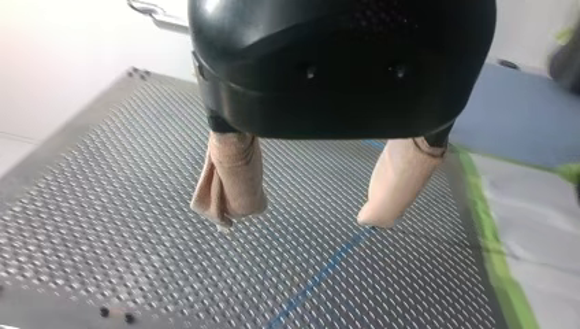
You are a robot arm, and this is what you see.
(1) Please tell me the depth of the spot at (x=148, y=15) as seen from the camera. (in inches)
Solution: Depth: 54.9 inches.
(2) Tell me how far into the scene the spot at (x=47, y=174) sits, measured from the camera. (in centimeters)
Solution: The depth is 66.4 centimeters.
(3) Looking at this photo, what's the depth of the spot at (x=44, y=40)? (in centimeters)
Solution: Close to 149.4 centimeters.
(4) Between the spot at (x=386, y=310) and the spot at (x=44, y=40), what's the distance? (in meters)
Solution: 1.532 meters or so.
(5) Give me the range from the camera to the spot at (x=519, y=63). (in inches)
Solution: Around 62.4 inches.
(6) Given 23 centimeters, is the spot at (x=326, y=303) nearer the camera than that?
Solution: No.
